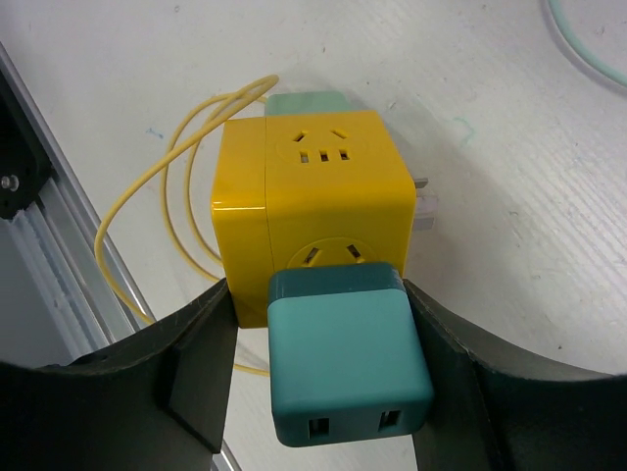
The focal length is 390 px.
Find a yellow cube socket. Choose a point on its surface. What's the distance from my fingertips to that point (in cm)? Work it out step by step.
Where the fingertips would meet: pixel (317, 288), depth: about 14.9 cm
Yellow cube socket: pixel (314, 190), depth: about 10.7 cm
Forward = object depth - fingertip depth = 10.7 - 14.9 = -4.2 cm
Right of the fingertips: about 0.0 cm
Down from the fingertips: about -3.2 cm
Total distance = sqrt(forward^2 + right^2 + down^2) = sqrt((-4.2)^2 + 0.0^2 + (-3.2)^2) = 5.3 cm
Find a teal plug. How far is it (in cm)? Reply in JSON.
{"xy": [349, 375], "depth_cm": 9.4}
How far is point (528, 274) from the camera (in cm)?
17.0
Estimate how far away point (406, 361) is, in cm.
9.7
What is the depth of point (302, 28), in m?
0.209
